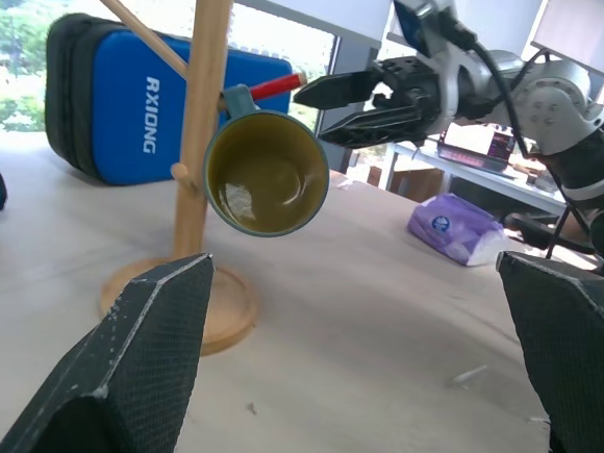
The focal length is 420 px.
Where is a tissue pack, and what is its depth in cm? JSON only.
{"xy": [452, 227], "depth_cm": 53.9}
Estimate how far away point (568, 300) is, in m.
0.07
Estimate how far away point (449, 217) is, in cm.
54.3
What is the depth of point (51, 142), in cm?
48.5
